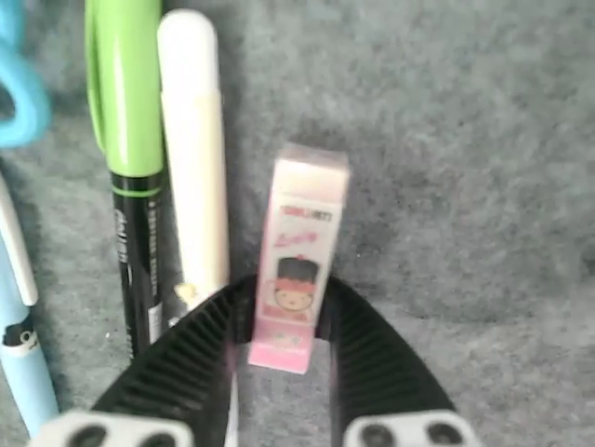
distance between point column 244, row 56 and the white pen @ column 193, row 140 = 1 inch
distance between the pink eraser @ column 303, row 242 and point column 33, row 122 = 3 inches
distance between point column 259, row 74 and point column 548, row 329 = 5 inches
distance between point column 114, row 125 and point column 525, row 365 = 6 inches
